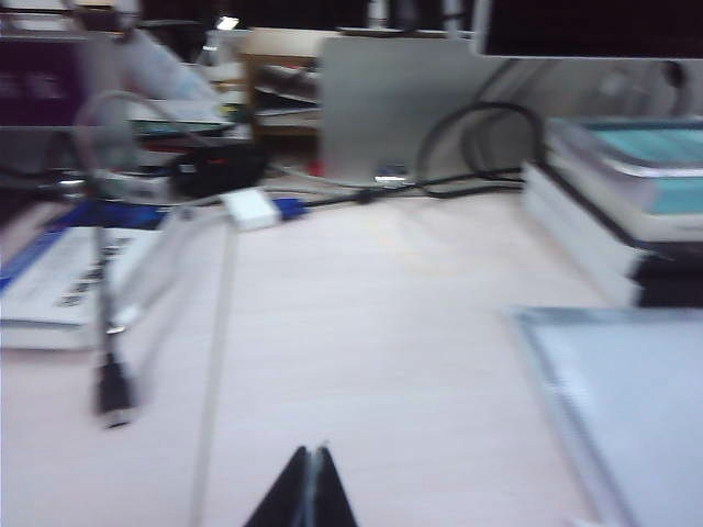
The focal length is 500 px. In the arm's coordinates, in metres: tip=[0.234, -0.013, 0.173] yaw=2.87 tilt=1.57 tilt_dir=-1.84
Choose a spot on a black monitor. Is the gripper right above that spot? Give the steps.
Black monitor: at (513, 27)
Where the gripper would land: below the picture
Error right in the picture ~ 0.117 m
Error up in the picture ~ 0.345 m
Picture right, in the arm's axes = (cos(yaw), sin(yaw)) = (cos(2.87), sin(2.87)) = (-0.963, 0.268)
Picture up, in the arm's axes = (-sin(yaw), cos(yaw)) = (-0.268, -0.963)
Move = error right * picture right + error up * picture up = 0.117 * (-0.963, 0.268) + 0.345 * (-0.268, -0.963) = (-0.205, -0.301) m
Goal = tip + move = (0.234, -0.013) + (-0.205, -0.301) = (0.029, -0.314) m
Length of the move = sqrt((-0.205)**2 + (-0.301)**2) = 0.364 m
Lined up (within 0.02 m)? 0.364 >= 0.02, so no
